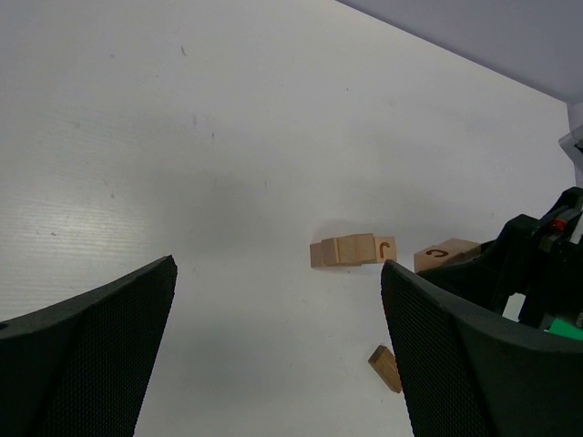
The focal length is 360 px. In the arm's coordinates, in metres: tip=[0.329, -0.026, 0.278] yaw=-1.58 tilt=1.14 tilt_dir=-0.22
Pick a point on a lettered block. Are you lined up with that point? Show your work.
Lettered block: at (452, 250)
Where the gripper would land, going straight down: (180, 282)
Gap right in the picture ≈ 0.210 m
Gap up in the picture ≈ 0.030 m
Picture right, in the arm's axes = (cos(yaw), sin(yaw)) = (cos(-1.58), sin(-1.58)) = (-0.009, -1.000)
Picture up, in the arm's axes = (-sin(yaw), cos(yaw)) = (1.000, -0.009)
Move = gap right × picture right + gap up × picture up = 0.210 × (-0.009, -1.000) + 0.030 × (1.000, -0.009) = (0.028, -0.210) m
Goal = tip + move = (0.329, -0.026) + (0.028, -0.210) = (0.357, -0.236) m
Length of the move = √(0.028² + (-0.210)²) = 0.212 m
Lined up (within 0.02 m)? 0.212 ≥ 0.02, so no
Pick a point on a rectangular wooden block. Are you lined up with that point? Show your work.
Rectangular wooden block: at (383, 361)
Where the gripper would land, going straight down: (180, 282)
Gap right in the picture ≈ 0.268 m
Gap up in the picture ≈ -0.096 m
Picture right, in the arm's axes = (cos(yaw), sin(yaw)) = (cos(-1.58), sin(-1.58)) = (-0.009, -1.000)
Picture up, in the arm's axes = (-sin(yaw), cos(yaw)) = (1.000, -0.009)
Move = gap right × picture right + gap up × picture up = 0.268 × (-0.009, -1.000) + (-0.096) × (1.000, -0.009) = (-0.098, -0.267) m
Goal = tip + move = (0.329, -0.026) + (-0.098, -0.267) = (0.231, -0.293) m
Length of the move = √((-0.098)² + (-0.267)²) = 0.284 m
Lined up (within 0.02 m)? 0.284 ≥ 0.02, so no
